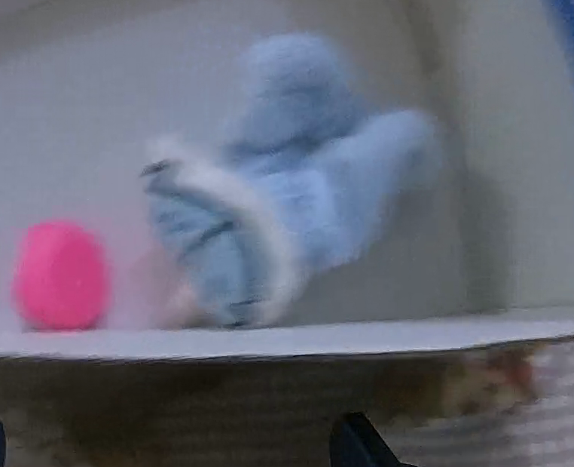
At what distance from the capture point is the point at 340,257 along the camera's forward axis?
15.0 cm

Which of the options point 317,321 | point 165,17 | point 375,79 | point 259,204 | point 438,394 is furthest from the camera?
point 165,17

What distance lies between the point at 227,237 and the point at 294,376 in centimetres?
7.0

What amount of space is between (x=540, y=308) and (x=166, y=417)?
0.14m

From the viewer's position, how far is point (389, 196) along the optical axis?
0.15 m

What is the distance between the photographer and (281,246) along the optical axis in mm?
131

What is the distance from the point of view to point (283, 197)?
0.15 m

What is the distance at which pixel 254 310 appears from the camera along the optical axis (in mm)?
133

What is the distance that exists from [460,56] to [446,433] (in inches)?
5.50

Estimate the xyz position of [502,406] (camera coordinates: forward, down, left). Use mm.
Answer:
(148, 58, -82)

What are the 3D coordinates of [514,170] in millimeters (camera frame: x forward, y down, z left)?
(136, -22, -74)

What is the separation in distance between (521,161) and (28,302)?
0.19 m

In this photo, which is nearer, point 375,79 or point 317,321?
point 317,321

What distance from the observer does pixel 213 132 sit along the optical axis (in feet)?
0.69

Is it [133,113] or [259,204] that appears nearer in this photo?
[259,204]

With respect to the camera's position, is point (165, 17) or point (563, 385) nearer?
point (563, 385)

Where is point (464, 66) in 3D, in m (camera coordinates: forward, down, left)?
(0.166, -0.066, -0.073)

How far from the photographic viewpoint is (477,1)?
0.14 metres

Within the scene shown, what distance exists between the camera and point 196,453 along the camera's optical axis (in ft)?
0.52

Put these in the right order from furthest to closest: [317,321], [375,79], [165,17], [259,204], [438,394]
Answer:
[165,17] → [375,79] → [317,321] → [438,394] → [259,204]

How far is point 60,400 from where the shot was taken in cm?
17.5

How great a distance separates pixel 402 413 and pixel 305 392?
0.04 m

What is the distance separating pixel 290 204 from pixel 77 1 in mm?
210
